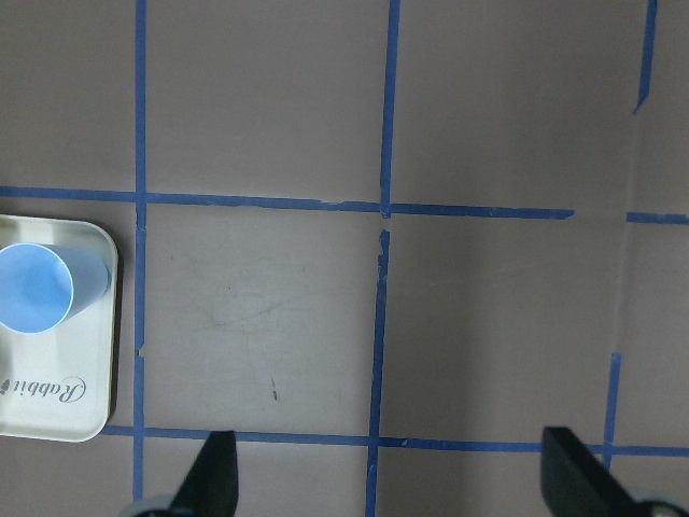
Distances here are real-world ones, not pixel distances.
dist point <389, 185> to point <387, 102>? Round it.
8 centimetres
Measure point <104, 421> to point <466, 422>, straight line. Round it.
36 centimetres
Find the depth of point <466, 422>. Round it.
51 centimetres
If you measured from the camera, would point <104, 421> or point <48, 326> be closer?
point <48, 326>
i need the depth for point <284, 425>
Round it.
51 centimetres
